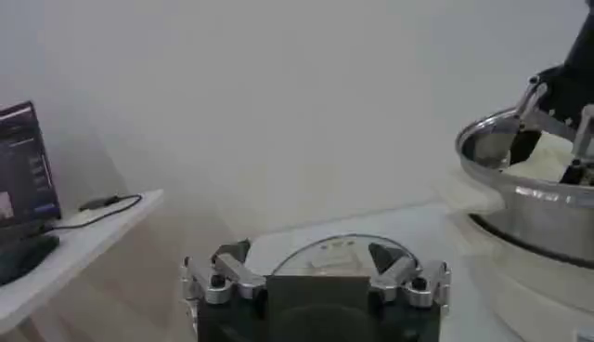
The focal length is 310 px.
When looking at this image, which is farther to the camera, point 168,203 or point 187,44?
point 168,203

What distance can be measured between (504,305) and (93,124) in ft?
2.990

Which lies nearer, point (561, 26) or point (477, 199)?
point (477, 199)

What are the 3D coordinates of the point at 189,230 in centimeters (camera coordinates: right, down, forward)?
(-29.2, 16.5, 84.8)

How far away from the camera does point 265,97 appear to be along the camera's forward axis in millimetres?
674

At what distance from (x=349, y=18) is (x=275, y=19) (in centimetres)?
14.7

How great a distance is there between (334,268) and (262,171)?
311mm

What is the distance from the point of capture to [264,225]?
799mm

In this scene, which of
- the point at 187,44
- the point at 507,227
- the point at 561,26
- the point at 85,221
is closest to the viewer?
the point at 507,227

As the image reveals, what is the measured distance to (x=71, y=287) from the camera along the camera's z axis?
102.9 centimetres

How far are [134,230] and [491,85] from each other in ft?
3.142

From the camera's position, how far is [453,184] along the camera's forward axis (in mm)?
342

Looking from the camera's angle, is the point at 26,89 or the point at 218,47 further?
the point at 26,89

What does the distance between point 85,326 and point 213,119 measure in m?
0.966

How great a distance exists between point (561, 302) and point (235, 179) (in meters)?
0.630

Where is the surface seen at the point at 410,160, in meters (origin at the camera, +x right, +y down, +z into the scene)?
(0.252, -0.024, 0.667)

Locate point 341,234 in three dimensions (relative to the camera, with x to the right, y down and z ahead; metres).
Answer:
(0.102, 0.140, 0.680)

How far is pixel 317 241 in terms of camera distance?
2.241 ft

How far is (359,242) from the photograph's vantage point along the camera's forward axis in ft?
2.077

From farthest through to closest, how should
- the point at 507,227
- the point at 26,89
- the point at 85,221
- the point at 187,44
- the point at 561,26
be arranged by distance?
the point at 26,89 → the point at 187,44 → the point at 85,221 → the point at 561,26 → the point at 507,227

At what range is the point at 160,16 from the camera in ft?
2.137

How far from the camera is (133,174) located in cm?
81.1

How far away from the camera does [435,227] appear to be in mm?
603
